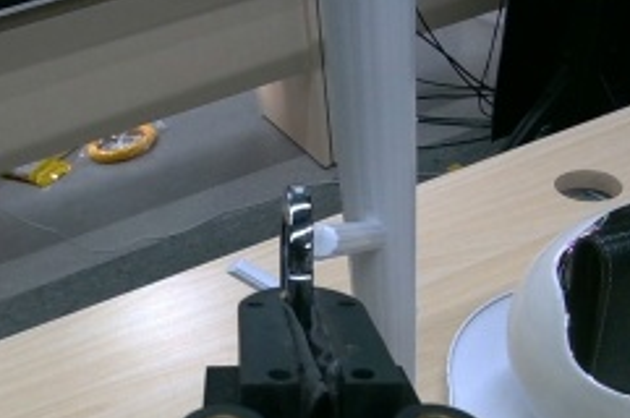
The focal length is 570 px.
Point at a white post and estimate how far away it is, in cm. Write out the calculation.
Position in the image: (369, 126)
Endpoints: (341, 183), (414, 182)
Span in the image = √((414 - 341)² + (183 - 182)²) = 73 px
True span ≈ 2.0 cm
Distance = focal length × true span / span in the image = 570 × 2.0 / 73 = 15.6 cm
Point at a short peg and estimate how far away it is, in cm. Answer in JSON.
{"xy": [343, 236], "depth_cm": 15.1}
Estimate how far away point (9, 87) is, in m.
1.279
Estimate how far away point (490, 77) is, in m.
2.253
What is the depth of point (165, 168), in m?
2.547
